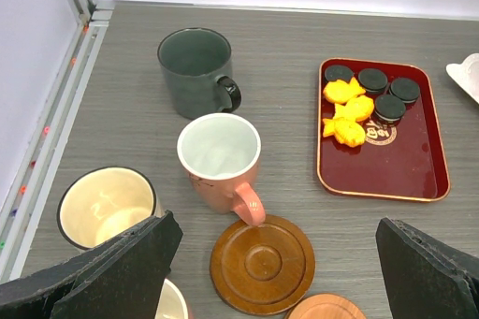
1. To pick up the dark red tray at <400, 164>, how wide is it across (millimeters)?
168 millimeters
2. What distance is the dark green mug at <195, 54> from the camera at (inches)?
19.4 inches
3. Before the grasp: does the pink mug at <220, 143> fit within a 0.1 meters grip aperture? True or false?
true
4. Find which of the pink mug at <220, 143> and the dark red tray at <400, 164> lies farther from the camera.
the dark red tray
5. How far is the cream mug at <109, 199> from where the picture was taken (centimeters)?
38.1 centimeters
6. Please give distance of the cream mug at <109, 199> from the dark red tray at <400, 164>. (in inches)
14.0 inches
